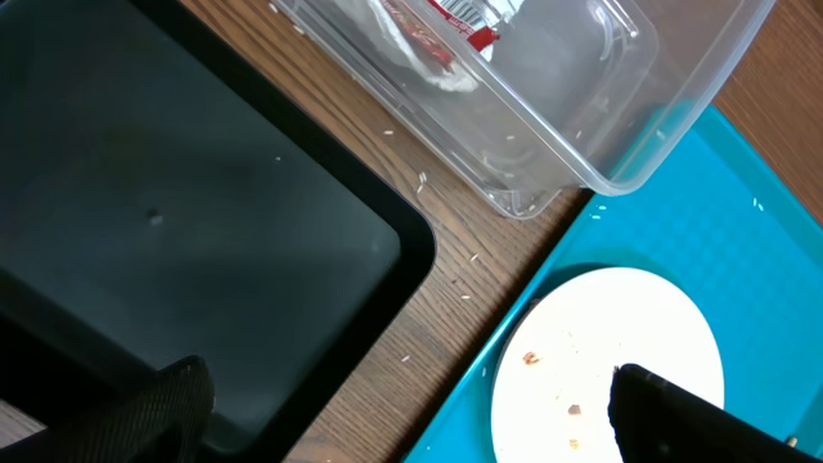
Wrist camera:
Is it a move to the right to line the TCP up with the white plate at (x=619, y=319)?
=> yes
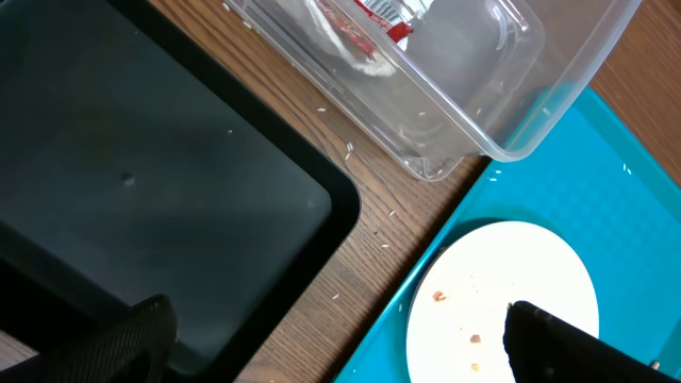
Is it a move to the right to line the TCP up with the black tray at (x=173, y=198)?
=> no
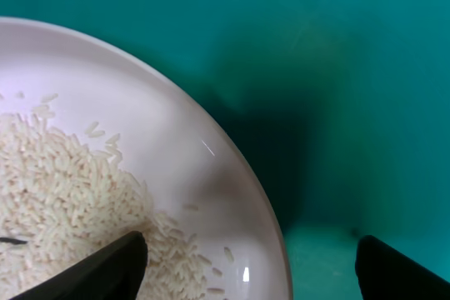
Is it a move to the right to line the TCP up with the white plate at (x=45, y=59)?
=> no
